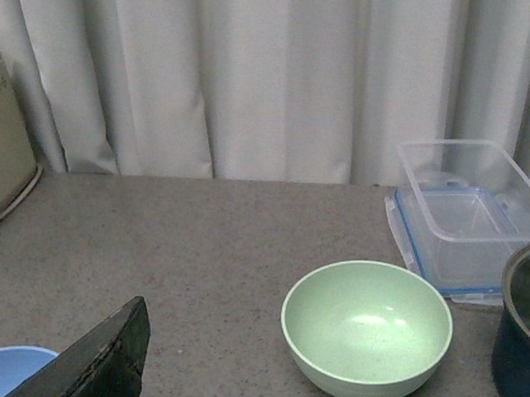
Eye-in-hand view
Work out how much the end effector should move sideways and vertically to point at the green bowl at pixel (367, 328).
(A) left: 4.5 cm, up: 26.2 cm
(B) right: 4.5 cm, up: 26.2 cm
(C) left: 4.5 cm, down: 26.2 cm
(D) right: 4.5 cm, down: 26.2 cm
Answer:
(D)
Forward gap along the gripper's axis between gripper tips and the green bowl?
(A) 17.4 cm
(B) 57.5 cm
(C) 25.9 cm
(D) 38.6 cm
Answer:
(C)
